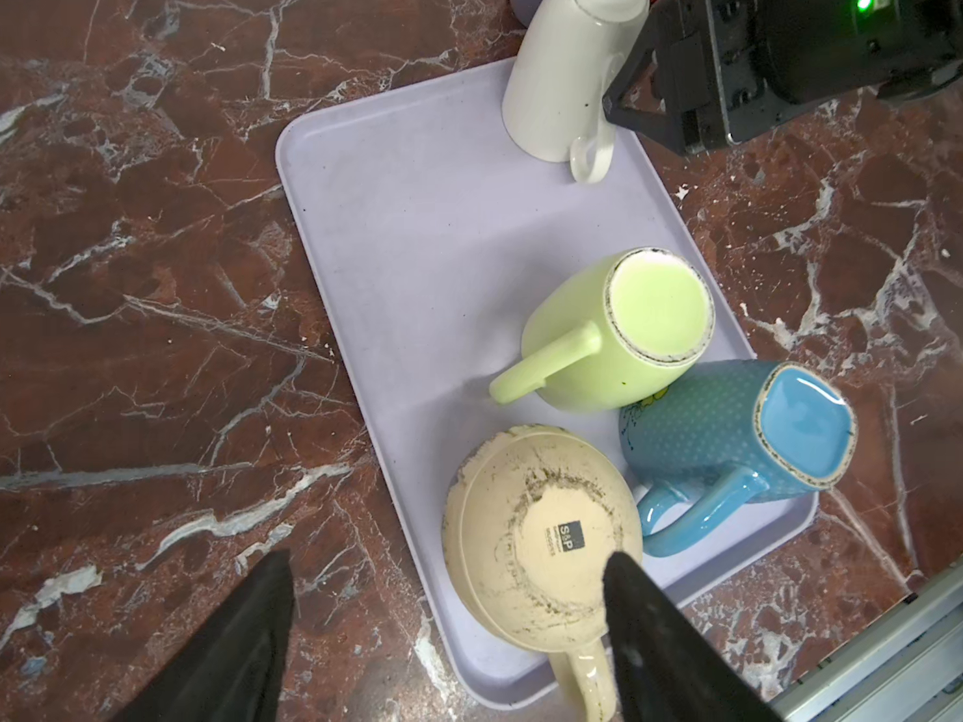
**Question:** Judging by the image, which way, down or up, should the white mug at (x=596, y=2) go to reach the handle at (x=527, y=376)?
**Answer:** down

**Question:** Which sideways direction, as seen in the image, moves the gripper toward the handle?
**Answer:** right

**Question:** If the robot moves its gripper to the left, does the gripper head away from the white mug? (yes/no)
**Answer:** yes

